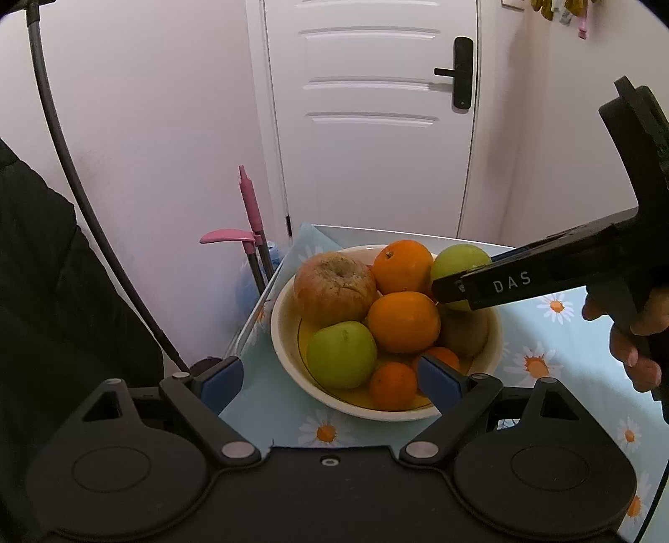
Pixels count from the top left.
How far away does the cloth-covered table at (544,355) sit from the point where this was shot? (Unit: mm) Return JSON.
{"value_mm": 253}
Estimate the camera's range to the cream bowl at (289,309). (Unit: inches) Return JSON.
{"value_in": 11.2}
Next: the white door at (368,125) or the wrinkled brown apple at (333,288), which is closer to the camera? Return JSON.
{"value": "wrinkled brown apple"}
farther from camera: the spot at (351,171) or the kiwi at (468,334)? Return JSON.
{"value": "spot at (351,171)"}
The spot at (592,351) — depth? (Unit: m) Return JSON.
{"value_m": 0.246}
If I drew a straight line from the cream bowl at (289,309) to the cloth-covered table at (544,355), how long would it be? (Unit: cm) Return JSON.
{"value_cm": 25.7}
